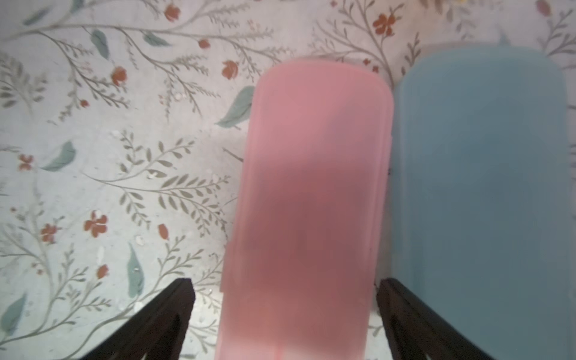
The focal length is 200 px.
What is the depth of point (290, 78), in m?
0.12
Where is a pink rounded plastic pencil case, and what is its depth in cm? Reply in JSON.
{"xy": [302, 246], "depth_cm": 11.7}
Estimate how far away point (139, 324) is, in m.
0.07
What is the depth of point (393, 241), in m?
0.11
